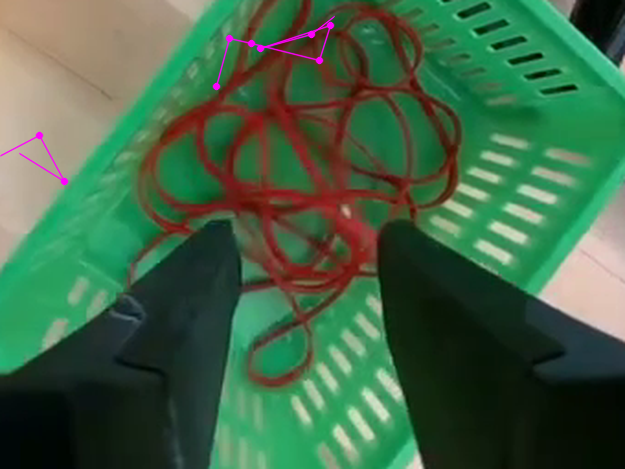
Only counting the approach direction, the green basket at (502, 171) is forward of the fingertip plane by 8.1 cm.
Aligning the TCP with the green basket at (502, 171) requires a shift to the right.
